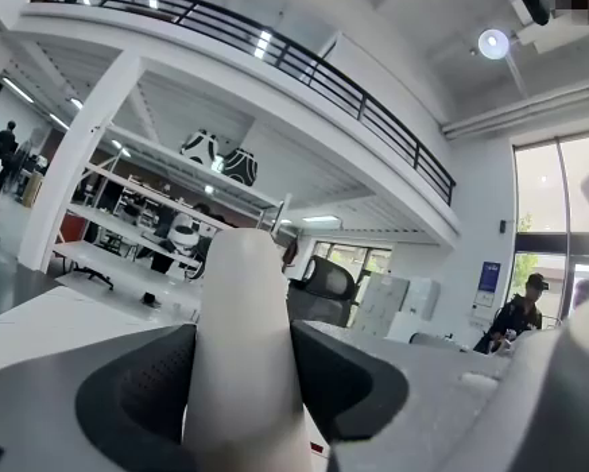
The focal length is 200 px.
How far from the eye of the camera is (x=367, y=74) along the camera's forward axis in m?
2.897

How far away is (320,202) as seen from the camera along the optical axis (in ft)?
13.696

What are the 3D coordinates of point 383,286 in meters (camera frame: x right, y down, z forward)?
(1.663, 0.934, 3.766)

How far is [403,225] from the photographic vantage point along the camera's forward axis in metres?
3.956

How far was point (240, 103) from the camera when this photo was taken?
1736mm

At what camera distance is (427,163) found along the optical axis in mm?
3047

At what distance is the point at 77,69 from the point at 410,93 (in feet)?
19.485

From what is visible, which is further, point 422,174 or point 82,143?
point 422,174

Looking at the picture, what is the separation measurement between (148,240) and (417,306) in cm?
376.6

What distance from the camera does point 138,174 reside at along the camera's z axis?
16.446 feet

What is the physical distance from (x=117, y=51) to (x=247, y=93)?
4.908ft

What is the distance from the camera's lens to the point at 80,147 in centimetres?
103.4

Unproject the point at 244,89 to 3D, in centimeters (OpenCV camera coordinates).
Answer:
(-42.4, -143.1, 165.5)

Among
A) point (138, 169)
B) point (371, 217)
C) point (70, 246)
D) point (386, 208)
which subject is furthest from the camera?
point (138, 169)

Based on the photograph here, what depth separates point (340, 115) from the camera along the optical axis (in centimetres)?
204.8

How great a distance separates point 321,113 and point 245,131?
1247 mm

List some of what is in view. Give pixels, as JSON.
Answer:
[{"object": "handset", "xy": [241, 372]}]

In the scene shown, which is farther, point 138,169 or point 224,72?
point 138,169
